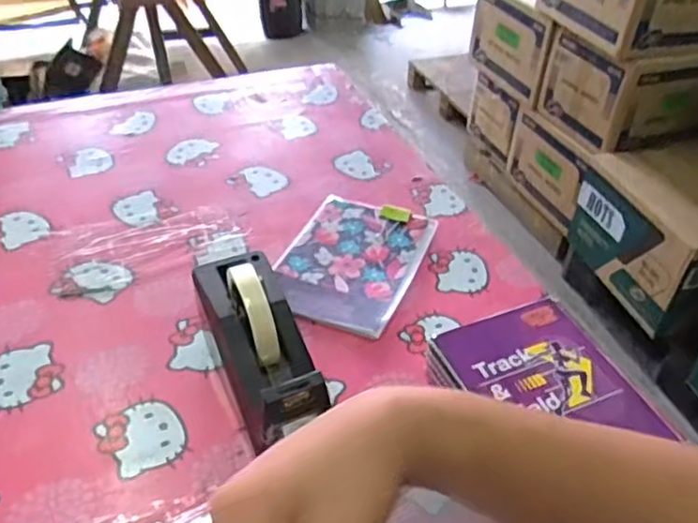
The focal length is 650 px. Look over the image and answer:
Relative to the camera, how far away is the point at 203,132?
1056mm

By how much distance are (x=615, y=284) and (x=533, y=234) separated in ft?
1.487

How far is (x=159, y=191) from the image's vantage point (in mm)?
928

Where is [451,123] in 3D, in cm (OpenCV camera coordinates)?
(45.5, -61.3, 286.1)

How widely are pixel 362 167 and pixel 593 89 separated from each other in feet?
3.557

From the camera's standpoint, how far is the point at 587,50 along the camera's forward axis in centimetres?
177.2

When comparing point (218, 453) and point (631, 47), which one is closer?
point (218, 453)

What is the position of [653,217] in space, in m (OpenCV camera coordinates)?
(0.765, -0.110, 1.595)

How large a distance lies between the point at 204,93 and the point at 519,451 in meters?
1.013

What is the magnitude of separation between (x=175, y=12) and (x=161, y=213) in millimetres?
1297

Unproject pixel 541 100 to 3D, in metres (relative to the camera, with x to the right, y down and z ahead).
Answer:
(0.607, -0.507, 2.019)

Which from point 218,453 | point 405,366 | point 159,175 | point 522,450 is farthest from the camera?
point 159,175

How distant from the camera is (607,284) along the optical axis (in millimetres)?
1826

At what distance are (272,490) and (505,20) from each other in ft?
6.926

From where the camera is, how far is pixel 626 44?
65.13 inches

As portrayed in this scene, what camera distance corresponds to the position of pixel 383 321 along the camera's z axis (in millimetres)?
721

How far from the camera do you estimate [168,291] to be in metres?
0.767

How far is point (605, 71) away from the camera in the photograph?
5.610ft

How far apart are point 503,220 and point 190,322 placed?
5.863ft

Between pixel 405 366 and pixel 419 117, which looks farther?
pixel 419 117

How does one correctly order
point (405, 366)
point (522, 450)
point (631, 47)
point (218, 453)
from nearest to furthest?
point (522, 450) < point (218, 453) < point (405, 366) < point (631, 47)

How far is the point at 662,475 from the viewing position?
0.960 feet

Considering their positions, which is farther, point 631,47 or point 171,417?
point 631,47
